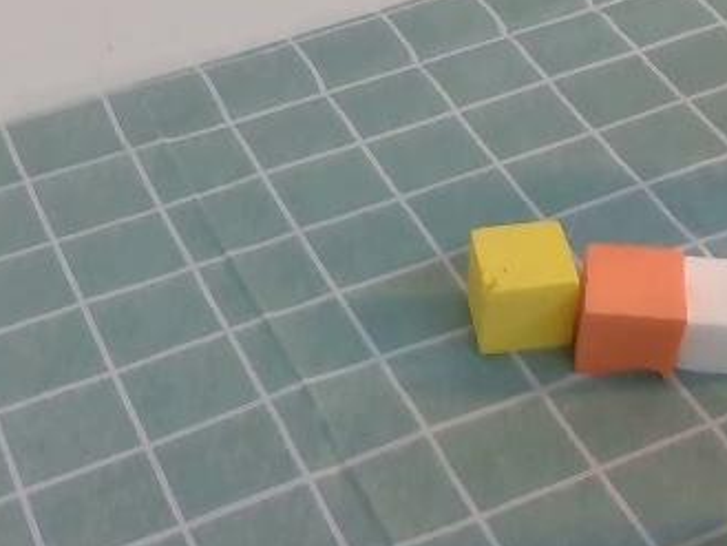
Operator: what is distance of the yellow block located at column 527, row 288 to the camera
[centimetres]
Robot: 49.5 centimetres
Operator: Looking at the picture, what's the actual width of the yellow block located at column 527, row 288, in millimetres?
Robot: 41 millimetres
